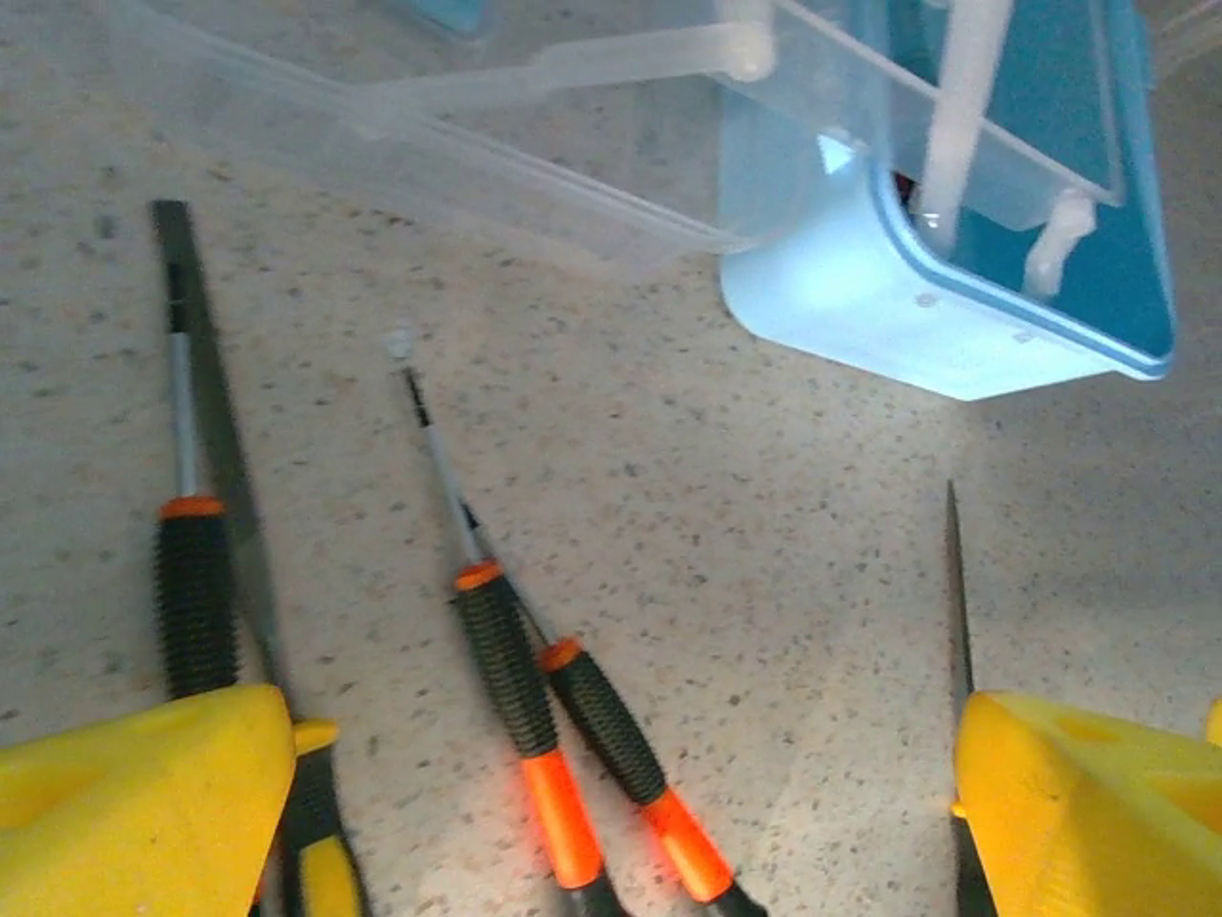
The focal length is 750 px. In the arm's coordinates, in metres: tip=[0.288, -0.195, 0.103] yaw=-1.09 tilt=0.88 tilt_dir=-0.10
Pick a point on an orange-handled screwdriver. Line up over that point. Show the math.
Orange-handled screwdriver: pixel (499, 640)
Spot straight below the gripper: (402, 684)
Offset right in the picture: about 0.019 m
Offset up in the picture: about 0.010 m
Picture right, in the arm's axes = (cos(yaw), sin(yaw)) = (cos(-1.09), sin(-1.09)) = (0.462, -0.887)
Picture up, in the arm's axes = (-sin(yaw), cos(yaw)) = (0.887, 0.462)
Move = offset right * picture right + offset up * picture up = 0.019 * (0.462, -0.887) + 0.010 * (0.887, 0.462) = (0.018, -0.012) m
Goal = tip + move = (0.288, -0.195) + (0.018, -0.012) = (0.306, -0.207) m
Length of the move = sqrt(0.018^2 + (-0.012)^2) = 0.022 m
Lined up before moving (within 0.02 m)? 0.022 >= 0.02, so no
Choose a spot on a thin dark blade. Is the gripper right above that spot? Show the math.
Thin dark blade: pixel (172, 218)
Spot straight below the gripper: (402, 684)
Offset right in the picture: about -0.058 m
Offset up in the picture: about 0.099 m
Picture right, in the arm's axes = (cos(yaw), sin(yaw)) = (cos(-1.09), sin(-1.09)) = (0.462, -0.887)
Picture up, in the arm's axes = (-sin(yaw), cos(yaw)) = (0.887, 0.462)
Move = offset right * picture right + offset up * picture up = -0.058 * (0.462, -0.887) + 0.099 * (0.887, 0.462) = (0.061, 0.097) m
Goal = tip + move = (0.288, -0.195) + (0.061, 0.097) = (0.349, -0.098) m
Length of the move = sqrt(0.061^2 + 0.097^2) = 0.115 m
Lined up (within 0.02 m)? 0.115 >= 0.02, so no
